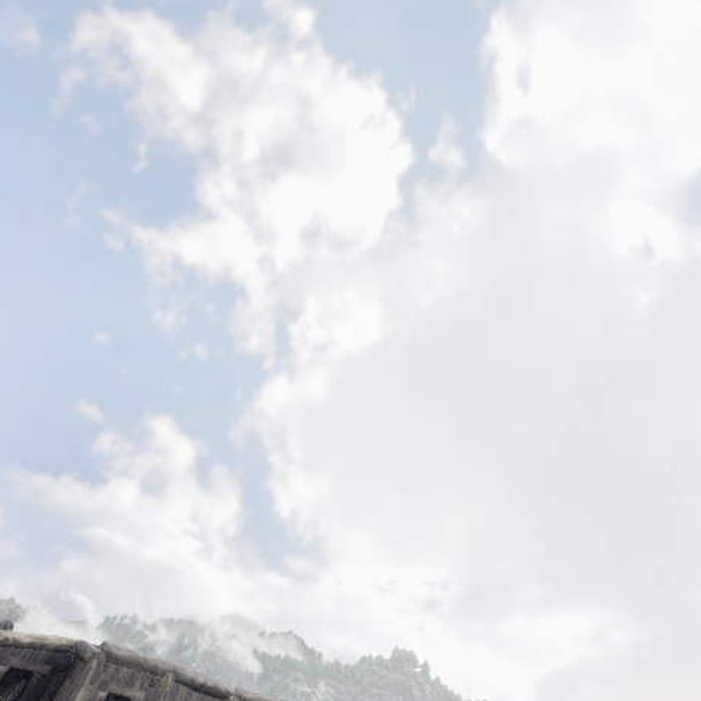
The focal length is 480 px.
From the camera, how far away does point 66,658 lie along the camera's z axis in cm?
1493

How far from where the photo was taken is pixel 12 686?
17.2 m

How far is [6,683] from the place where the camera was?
17142 millimetres

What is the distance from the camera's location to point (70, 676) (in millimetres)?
13973

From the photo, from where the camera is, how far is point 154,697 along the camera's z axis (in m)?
14.0

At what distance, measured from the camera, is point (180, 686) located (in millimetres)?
14501

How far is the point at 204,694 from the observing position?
14801 mm
